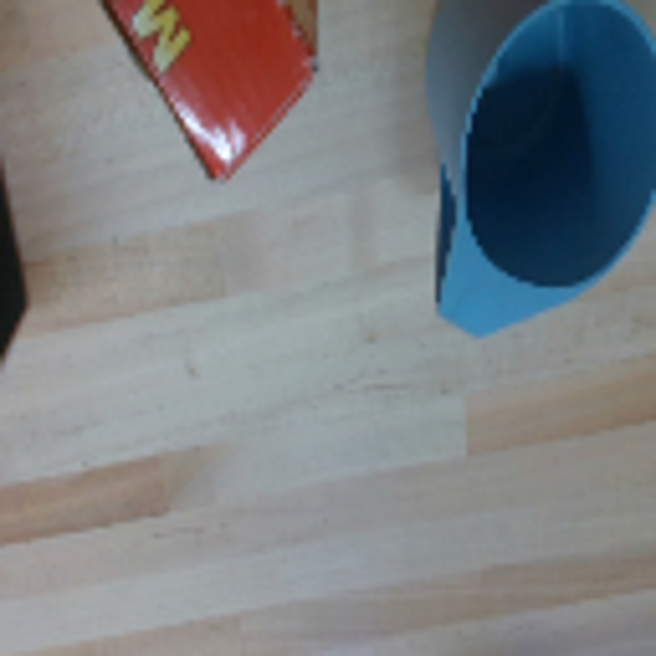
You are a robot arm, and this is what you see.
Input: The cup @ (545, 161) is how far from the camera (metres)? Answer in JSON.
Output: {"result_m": 0.323}
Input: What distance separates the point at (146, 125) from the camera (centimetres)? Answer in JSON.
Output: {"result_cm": 32.6}
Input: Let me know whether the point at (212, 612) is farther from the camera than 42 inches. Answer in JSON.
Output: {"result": false}
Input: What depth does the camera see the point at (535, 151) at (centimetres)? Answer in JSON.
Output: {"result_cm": 33.5}
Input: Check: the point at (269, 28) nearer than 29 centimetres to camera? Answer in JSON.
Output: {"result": true}
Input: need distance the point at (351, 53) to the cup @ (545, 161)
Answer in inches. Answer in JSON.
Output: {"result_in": 4.2}
